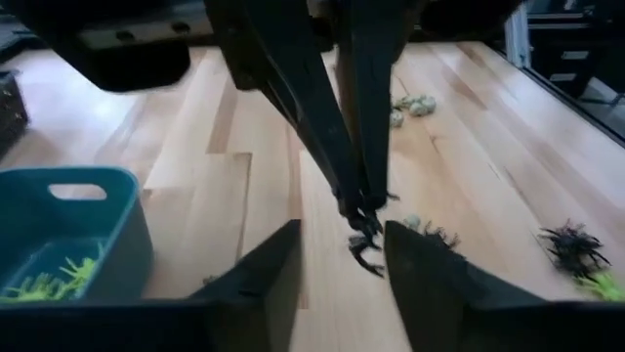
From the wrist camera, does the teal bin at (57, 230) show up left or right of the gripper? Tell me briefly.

Left, that's it.

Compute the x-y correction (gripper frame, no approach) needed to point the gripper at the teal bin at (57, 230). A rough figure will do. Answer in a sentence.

You'd move 18 cm to the left and 5 cm down.

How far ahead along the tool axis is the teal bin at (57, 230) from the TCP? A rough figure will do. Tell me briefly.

Estimated 9 cm.

